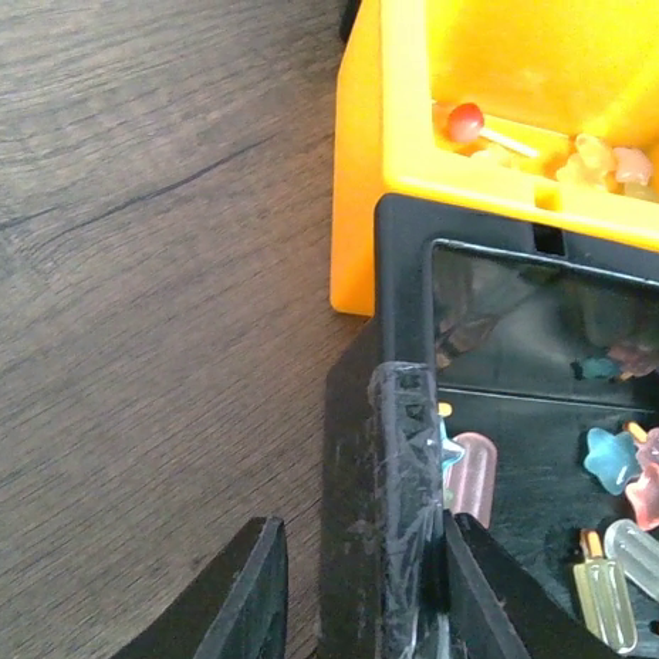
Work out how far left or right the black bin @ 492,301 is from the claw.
1.1 inches to the right
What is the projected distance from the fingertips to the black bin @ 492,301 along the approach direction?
Around 1.7 inches
